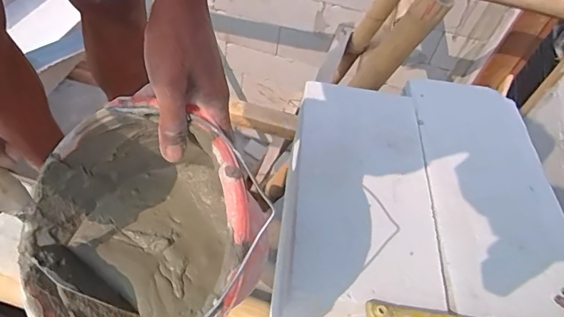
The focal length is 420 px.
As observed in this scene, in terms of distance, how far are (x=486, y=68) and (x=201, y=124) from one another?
6.319ft

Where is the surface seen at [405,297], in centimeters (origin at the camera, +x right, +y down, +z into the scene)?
(15.2, 17.4, 53.7)

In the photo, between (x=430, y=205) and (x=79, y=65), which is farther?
(x=79, y=65)

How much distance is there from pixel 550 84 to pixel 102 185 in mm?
1387

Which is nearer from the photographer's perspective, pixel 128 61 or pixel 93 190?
pixel 93 190

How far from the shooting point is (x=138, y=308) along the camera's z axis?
1.239 ft

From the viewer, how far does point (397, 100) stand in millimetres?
788

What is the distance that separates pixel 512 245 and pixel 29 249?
0.670 metres

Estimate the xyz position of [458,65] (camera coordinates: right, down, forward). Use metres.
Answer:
(0.837, -0.441, 2.156)

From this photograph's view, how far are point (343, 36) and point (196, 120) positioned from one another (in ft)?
3.106

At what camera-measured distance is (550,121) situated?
1.313 meters

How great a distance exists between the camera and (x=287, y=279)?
1.867 ft

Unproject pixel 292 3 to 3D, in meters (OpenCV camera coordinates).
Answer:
(0.042, -0.759, 2.152)

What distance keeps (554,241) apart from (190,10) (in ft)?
2.033

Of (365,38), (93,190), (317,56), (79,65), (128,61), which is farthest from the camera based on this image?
(317,56)

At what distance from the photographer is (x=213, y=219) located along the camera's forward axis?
45.0 cm

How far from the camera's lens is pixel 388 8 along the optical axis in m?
1.151

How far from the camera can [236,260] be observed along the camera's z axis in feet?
0.991

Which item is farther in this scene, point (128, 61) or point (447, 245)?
point (447, 245)

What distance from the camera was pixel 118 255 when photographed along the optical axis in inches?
15.85

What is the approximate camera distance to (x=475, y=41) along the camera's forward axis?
81.00 inches

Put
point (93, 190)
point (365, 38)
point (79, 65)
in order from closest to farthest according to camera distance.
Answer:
point (93, 190)
point (79, 65)
point (365, 38)

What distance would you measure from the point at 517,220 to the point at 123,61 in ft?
2.116
